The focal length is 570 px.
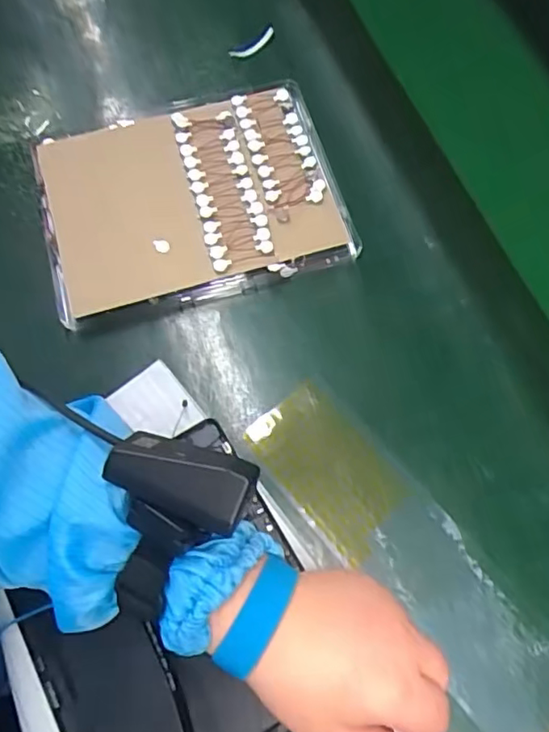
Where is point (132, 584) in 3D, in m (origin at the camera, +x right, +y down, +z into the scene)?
(-0.071, 0.109, 0.285)

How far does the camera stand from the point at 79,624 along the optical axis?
11.34 inches

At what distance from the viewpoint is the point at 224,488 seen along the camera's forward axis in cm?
26.7

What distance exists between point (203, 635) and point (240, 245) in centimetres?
25.7

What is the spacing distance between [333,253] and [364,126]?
38.8cm

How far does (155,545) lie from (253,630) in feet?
0.205

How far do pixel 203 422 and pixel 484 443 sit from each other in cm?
18.5

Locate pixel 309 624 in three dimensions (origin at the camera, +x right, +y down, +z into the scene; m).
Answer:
(0.017, 0.125, 0.276)

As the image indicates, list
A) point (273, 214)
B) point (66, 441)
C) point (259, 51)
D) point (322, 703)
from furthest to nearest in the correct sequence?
point (259, 51)
point (273, 214)
point (66, 441)
point (322, 703)

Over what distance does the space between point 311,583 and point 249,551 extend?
0.038 m

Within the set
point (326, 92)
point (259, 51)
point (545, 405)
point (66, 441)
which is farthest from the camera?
point (326, 92)

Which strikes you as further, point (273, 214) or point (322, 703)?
point (273, 214)

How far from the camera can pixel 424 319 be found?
404mm

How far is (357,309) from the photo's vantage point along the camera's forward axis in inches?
16.21

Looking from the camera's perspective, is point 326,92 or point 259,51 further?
point 326,92

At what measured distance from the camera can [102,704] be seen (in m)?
0.313

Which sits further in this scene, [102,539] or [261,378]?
[261,378]

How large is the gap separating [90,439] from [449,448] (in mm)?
227

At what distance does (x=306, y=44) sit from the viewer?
521 mm

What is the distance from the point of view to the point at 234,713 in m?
0.307

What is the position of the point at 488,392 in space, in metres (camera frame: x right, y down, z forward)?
(0.143, 0.018, 0.382)

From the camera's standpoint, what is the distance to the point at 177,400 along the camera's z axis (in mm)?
381

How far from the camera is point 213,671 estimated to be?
311 millimetres
